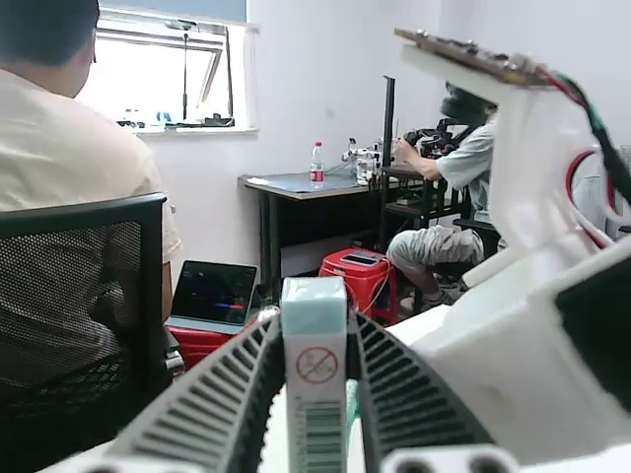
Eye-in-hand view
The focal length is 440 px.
the surface at (187,84) camera distance: 2.38 metres
the surface at (316,332) camera distance: 0.12 metres
the surface at (448,273) camera distance: 2.00 metres
the surface at (307,78) camera distance: 2.78 metres
the surface at (294,91) camera distance: 2.74 metres
